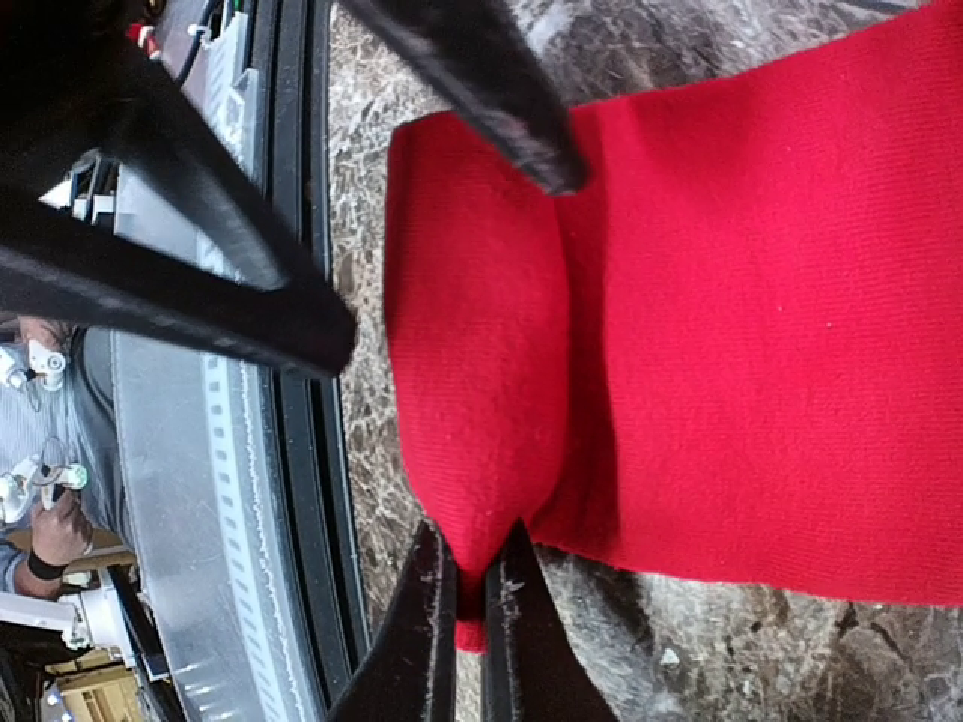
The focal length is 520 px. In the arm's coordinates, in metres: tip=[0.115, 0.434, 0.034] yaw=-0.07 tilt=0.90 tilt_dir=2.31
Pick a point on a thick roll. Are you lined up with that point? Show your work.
Thick roll: at (474, 376)
Where the gripper would land if lowered vertically: (473, 545)
Offset right in the picture ≈ 0.003 m
Offset up in the picture ≈ 0.028 m
Picture right, in the arm's axes = (cos(yaw), sin(yaw)) = (cos(-0.07), sin(-0.07)) = (0.998, -0.070)
Picture up, in the arm's axes = (-sin(yaw), cos(yaw)) = (0.070, 0.998)
Move = offset right × picture right + offset up × picture up = 0.003 × (0.998, -0.070) + 0.028 × (0.070, 0.998) = (0.005, 0.028) m
New position = tip + move = (0.115, 0.434) + (0.005, 0.028) = (0.120, 0.462) m
Distance to move = √(0.005² + 0.028²) = 0.028 m
Lined up (within 0.02 m)? 0.028 ≥ 0.02, so no
